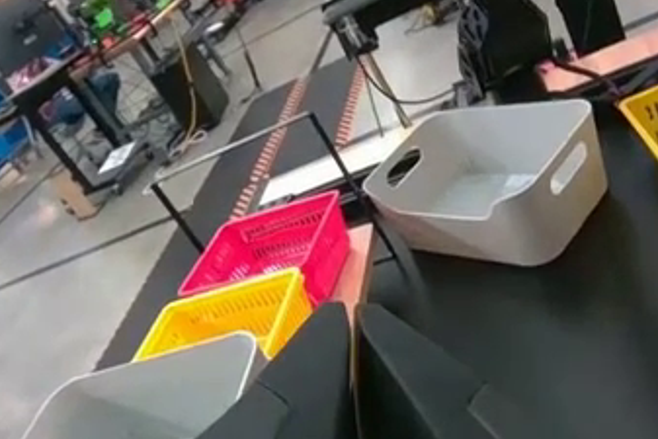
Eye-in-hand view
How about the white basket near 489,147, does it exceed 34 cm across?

no

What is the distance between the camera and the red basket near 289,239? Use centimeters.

65.0 cm

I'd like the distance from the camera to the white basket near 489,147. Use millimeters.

669 mm

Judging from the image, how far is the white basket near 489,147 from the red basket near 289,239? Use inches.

9.2 in

